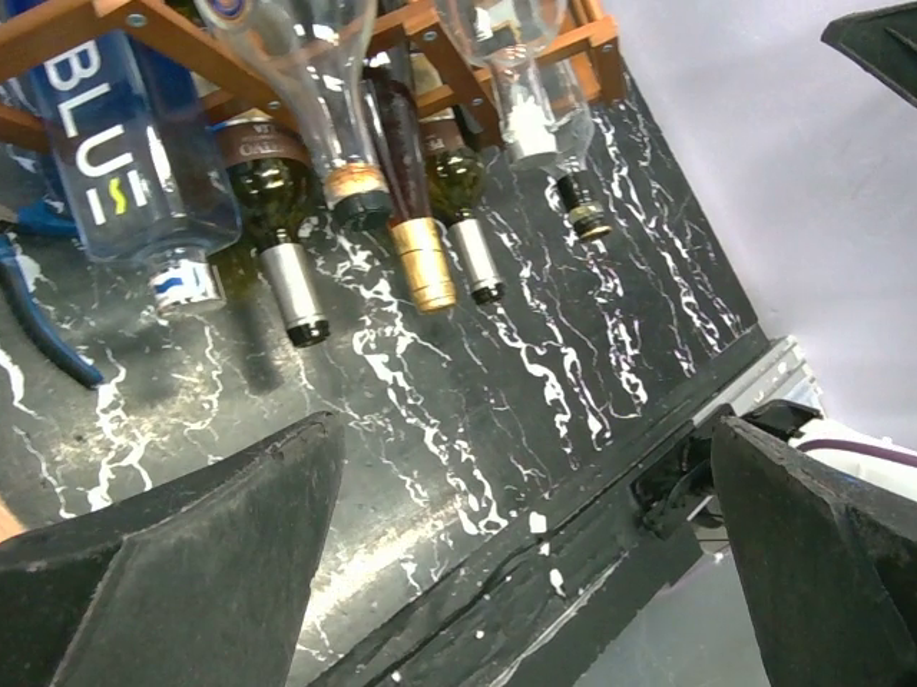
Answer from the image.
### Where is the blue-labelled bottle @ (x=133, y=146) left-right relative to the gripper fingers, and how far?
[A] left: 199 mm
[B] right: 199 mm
A

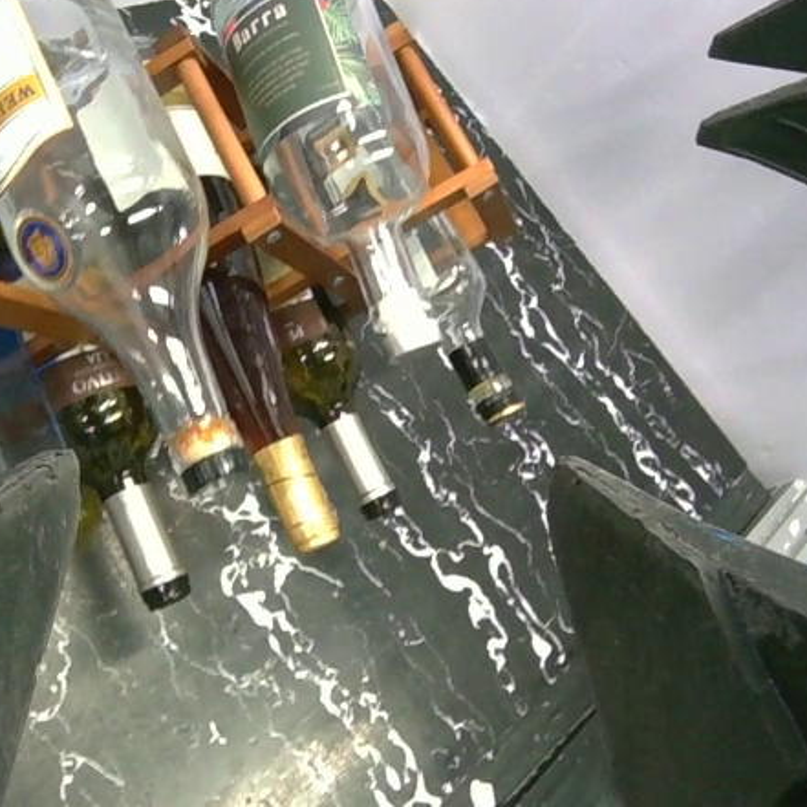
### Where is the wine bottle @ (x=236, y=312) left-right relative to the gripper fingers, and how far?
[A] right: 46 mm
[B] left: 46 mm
B

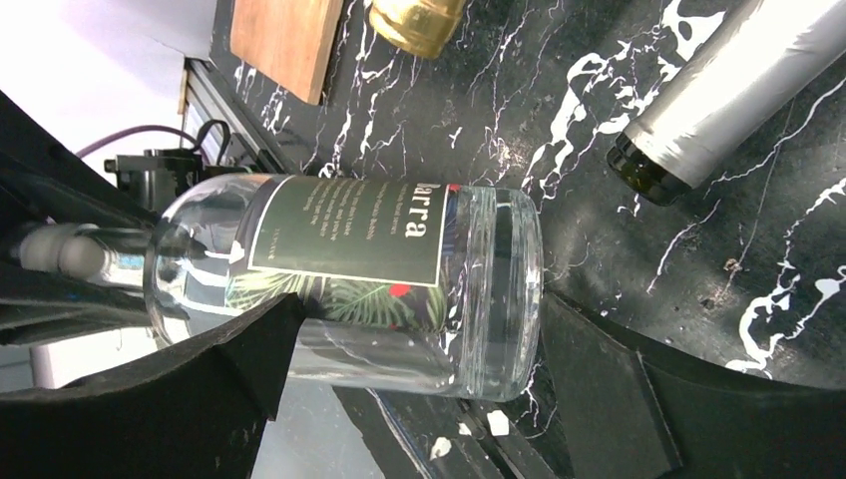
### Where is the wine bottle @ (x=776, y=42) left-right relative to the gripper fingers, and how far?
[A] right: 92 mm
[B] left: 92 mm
A

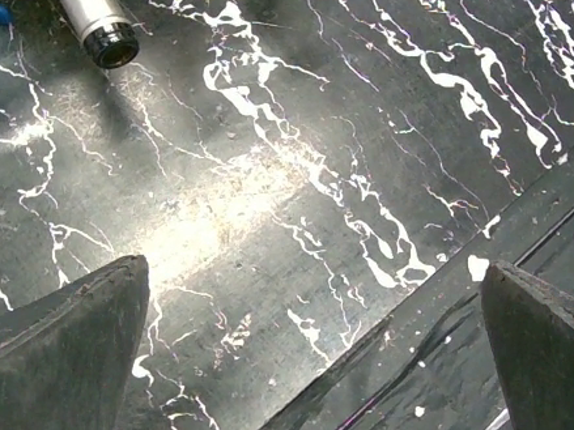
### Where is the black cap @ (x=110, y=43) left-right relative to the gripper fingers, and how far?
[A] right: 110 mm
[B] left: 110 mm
B

